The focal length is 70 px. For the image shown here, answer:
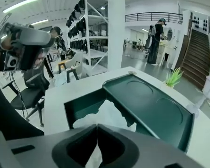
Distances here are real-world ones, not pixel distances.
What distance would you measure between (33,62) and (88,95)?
0.168 metres

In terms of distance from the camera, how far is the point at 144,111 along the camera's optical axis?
5.35 inches

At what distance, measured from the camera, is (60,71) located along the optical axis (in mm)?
1137

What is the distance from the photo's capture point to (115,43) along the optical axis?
1.372 metres

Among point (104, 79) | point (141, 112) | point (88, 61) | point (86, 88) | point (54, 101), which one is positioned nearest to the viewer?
point (141, 112)

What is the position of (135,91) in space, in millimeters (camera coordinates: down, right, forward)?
(19, 85, 190)

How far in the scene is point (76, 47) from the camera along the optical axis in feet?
5.879

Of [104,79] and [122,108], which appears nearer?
[122,108]

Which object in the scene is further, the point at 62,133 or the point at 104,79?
the point at 104,79

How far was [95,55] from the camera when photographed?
1559 mm

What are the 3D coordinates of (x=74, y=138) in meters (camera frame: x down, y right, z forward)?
(0.055, -0.029, 0.055)

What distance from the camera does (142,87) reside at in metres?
0.204

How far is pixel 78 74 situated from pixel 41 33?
0.931 meters

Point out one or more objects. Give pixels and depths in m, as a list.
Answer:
- box [84, 102]: 0.200 m

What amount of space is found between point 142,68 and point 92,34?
1765 mm

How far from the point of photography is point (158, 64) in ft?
7.564

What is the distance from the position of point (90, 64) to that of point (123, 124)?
1.543 m

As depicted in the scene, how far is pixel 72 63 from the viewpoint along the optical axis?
1.201 metres
